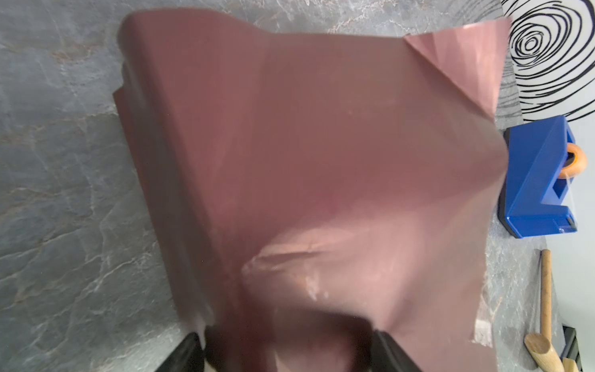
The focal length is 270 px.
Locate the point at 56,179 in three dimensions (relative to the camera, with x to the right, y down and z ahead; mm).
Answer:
(-100, -3, 107)

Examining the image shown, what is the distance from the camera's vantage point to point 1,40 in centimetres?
10.3

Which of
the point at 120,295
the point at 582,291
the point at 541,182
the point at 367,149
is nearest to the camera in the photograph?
the point at 367,149

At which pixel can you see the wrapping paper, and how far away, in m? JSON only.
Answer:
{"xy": [322, 155], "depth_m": 0.087}

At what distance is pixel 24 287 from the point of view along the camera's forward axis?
0.097 metres

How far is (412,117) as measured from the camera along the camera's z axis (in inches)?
4.29

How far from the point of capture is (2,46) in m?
0.102

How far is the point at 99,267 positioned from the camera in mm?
112

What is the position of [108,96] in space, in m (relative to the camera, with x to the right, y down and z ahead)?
(-0.088, -0.039, 0.121)

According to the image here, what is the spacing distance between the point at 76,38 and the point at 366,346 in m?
0.167

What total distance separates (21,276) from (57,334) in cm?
2.5

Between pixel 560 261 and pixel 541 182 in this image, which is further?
pixel 560 261

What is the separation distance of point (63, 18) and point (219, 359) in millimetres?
147

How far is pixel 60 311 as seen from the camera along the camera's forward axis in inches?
4.03

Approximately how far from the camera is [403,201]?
92 millimetres

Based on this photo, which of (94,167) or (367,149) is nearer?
(367,149)

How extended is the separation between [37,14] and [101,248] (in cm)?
9.7

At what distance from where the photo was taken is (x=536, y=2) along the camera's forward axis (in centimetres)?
52.3
